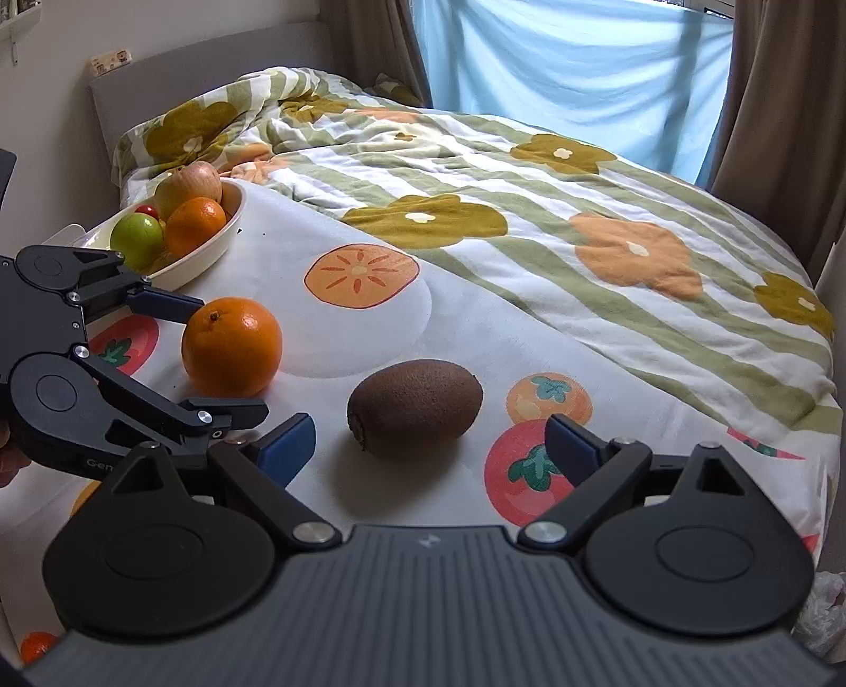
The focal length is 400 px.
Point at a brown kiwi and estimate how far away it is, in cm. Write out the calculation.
Location: (410, 404)
Edge pixels: (347, 417), (482, 390)
Size in pixels = sqrt((482 - 347)^2 + (417 - 390)^2) = 138 px
Real size ≈ 6.5 cm
Distance = focal length * real size / size in pixels = 400 * 6.5 / 138 = 18.8 cm
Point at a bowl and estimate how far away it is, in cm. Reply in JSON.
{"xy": [168, 275], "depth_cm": 25.0}
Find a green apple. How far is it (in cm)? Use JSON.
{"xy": [136, 234], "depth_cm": 27.2}
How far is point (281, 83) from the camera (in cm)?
100.6
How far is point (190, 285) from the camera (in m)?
0.285
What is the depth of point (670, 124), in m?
1.055
